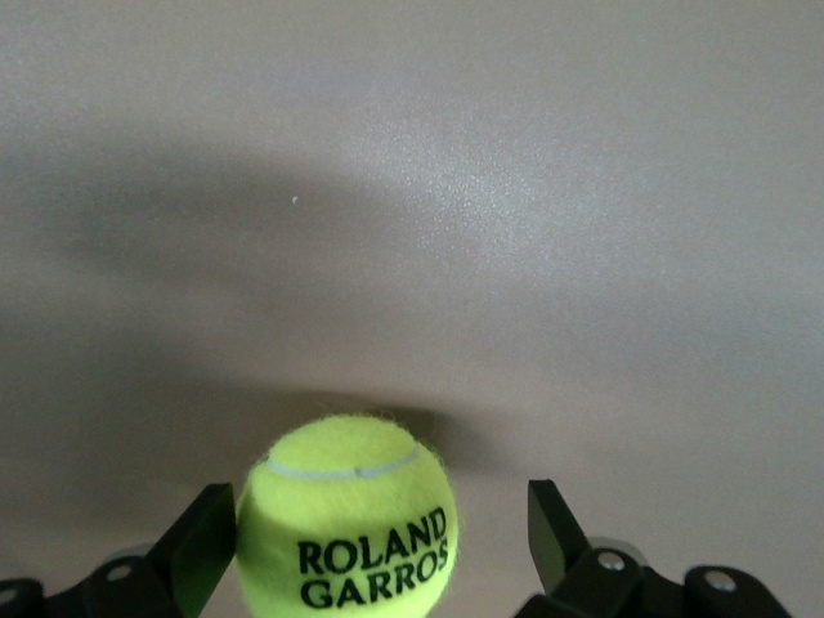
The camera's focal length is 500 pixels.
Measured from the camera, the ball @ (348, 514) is 122 millimeters away.
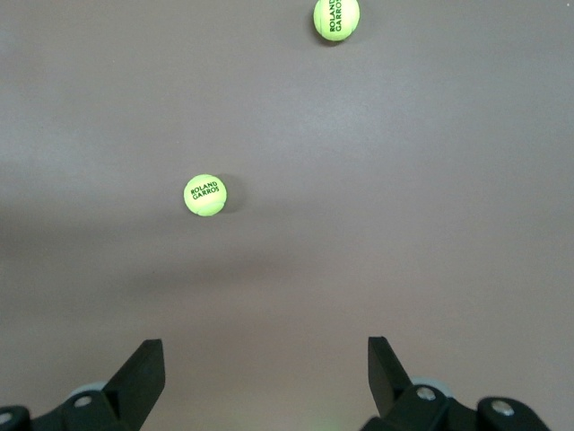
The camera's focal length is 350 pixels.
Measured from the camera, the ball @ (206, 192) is 541 millimeters away.
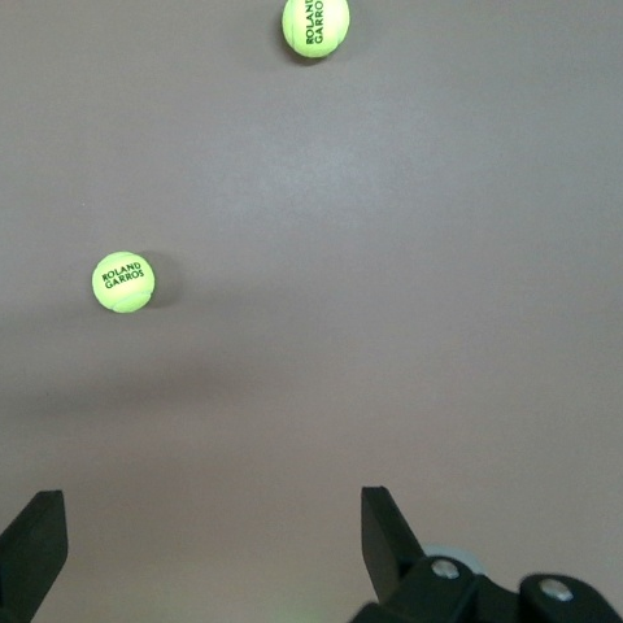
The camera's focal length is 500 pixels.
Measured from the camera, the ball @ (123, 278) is 535 millimeters away.
